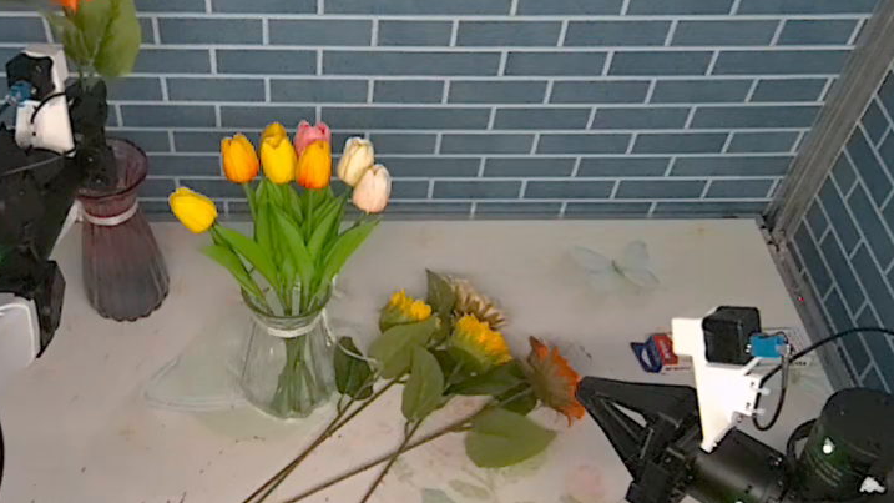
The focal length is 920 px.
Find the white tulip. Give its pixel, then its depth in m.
(354, 157), 0.869 m
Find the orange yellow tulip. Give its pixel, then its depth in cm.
(278, 151), 86.3 cm
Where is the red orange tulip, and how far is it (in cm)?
(311, 160), 84.4 cm
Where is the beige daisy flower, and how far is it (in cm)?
(466, 298), 106.7 cm
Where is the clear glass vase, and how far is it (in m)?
(289, 370), 1.012 m
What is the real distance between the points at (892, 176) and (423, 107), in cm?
54.5
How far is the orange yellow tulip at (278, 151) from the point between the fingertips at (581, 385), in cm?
35.4
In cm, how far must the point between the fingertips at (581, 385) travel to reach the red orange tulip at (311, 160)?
31.9
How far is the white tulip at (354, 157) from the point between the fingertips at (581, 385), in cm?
31.2
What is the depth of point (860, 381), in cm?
112.2
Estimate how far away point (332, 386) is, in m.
1.026
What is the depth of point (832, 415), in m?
0.536
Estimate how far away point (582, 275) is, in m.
1.189
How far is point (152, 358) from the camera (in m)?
1.096
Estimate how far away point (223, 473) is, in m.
0.990
